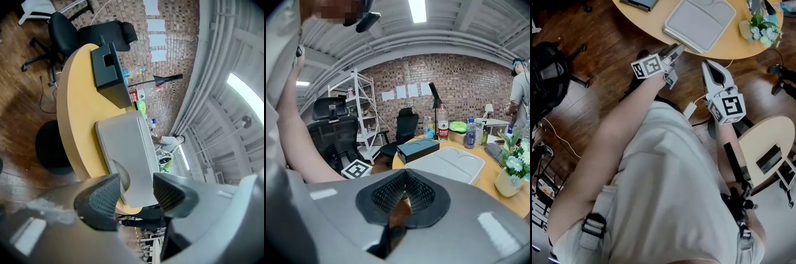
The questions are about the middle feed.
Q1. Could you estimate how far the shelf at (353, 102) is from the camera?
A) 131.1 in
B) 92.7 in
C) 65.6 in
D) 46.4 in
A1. C)

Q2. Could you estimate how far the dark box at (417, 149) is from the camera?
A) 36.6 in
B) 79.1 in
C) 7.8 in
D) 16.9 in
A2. D)

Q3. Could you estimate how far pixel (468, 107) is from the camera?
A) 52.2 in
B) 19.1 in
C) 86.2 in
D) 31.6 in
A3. A)

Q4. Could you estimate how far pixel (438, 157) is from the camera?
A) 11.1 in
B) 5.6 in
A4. A)

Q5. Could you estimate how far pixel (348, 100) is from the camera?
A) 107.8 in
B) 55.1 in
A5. B)

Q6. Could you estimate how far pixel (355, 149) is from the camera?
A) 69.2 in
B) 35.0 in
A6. B)

